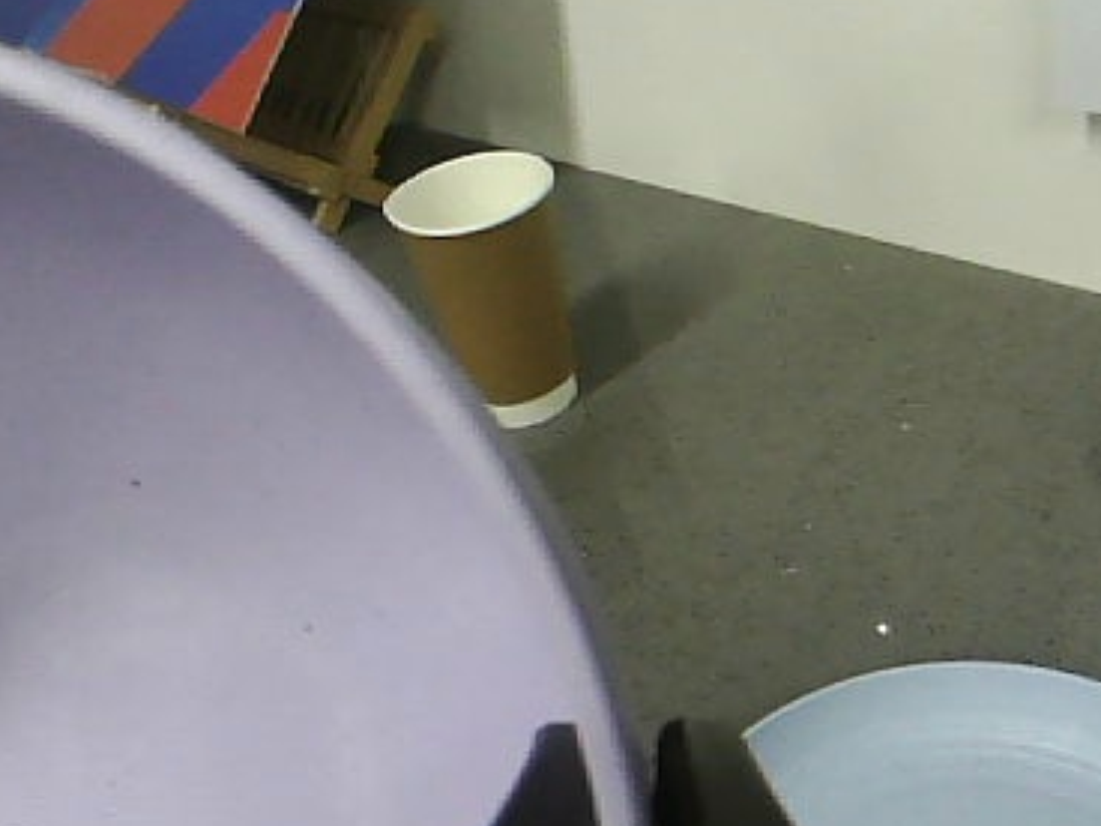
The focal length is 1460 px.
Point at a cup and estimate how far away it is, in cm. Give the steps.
Position in the image: (474, 216)
Endpoints: (454, 160), (567, 405)
Apparent span = sqrt((567 - 454)^2 + (405 - 160)^2) = 270 px
Real span ≈ 14.5 cm
Depth = focal length * real span / apparent span = 1460 * 14.5 / 270 = 78.4 cm
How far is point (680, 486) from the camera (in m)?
0.74
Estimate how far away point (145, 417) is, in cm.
14.4
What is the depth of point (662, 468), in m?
0.75
